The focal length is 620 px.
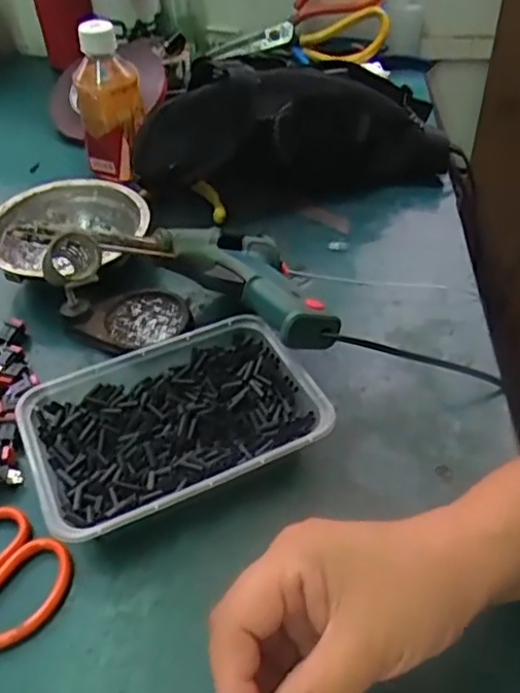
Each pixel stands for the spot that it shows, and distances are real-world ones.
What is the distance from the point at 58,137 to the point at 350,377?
17.24 inches

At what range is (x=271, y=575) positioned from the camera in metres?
0.228

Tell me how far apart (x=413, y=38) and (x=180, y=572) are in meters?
0.607

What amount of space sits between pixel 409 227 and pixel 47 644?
1.345 ft

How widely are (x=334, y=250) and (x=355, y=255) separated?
0.064 ft

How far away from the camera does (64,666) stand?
0.989 feet

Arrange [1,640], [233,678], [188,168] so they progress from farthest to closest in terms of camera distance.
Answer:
[188,168] → [1,640] → [233,678]

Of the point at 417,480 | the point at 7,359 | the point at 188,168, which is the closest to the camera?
the point at 417,480

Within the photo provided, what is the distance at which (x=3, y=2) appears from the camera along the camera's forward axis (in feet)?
2.474

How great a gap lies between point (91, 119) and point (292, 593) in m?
0.479

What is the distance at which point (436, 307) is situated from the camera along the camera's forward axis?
1.534ft

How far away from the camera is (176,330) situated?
46.0 centimetres

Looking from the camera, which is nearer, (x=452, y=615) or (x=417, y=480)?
(x=452, y=615)

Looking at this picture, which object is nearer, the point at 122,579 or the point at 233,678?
the point at 233,678

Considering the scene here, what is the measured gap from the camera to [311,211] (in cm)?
55.7

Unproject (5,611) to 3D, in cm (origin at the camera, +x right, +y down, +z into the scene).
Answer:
(-13.0, 13.5, 32.0)

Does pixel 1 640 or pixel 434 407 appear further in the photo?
pixel 434 407

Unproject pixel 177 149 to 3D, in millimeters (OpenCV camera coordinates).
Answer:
(-68, -163, 522)

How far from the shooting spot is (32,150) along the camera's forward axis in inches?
25.88

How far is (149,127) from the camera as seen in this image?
50.6 centimetres

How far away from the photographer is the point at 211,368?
1.317 feet

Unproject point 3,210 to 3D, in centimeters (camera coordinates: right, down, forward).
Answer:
(-20.8, -11.0, 51.3)

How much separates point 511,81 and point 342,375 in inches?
20.78
